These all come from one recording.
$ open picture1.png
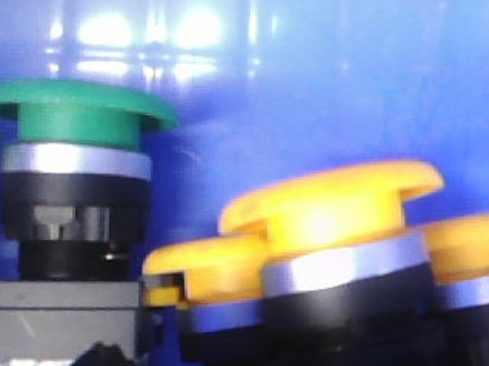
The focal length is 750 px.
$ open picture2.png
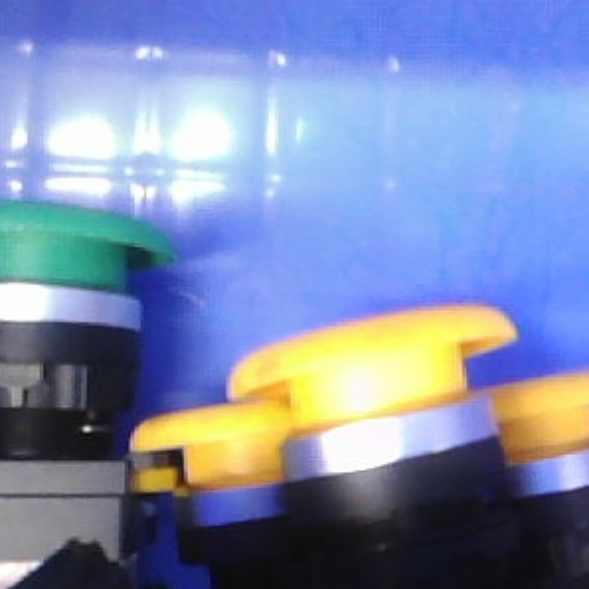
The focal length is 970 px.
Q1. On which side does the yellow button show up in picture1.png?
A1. Right.

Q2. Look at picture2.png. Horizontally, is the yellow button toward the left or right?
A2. Right.

